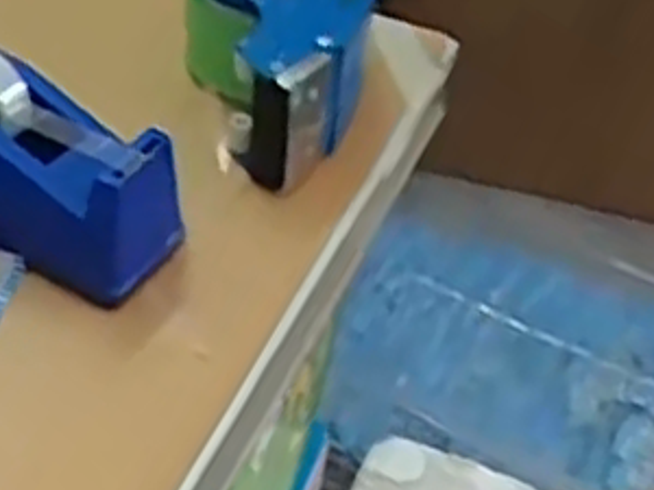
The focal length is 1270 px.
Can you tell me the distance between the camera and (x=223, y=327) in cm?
54.9

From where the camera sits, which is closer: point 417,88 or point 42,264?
point 42,264

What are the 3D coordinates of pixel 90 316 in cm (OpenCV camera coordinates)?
(-10.5, 3.2, 55.9)

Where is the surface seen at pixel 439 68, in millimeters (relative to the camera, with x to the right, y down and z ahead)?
(63, -99, 722)

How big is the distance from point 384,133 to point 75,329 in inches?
8.82

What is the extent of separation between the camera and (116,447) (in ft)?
1.674

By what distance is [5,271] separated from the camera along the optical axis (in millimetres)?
565

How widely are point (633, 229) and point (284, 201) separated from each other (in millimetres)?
995

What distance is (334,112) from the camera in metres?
0.634

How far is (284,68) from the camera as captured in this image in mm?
590

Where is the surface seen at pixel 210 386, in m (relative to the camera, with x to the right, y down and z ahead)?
(-0.049, 0.059, 0.530)

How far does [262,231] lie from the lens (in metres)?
0.604

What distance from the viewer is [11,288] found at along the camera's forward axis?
0.558 meters

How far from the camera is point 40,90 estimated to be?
566 mm

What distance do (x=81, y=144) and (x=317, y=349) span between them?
213 mm

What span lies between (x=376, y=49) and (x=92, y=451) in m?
0.308

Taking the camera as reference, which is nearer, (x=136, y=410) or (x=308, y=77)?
(x=136, y=410)

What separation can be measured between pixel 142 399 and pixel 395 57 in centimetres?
28.6

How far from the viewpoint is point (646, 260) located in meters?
1.595

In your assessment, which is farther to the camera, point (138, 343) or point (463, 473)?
point (463, 473)

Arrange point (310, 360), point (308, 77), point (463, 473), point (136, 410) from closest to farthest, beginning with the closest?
point (136, 410) → point (308, 77) → point (310, 360) → point (463, 473)

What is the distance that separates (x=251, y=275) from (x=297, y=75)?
96 mm

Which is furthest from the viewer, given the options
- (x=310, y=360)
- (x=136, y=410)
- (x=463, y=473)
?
(x=463, y=473)
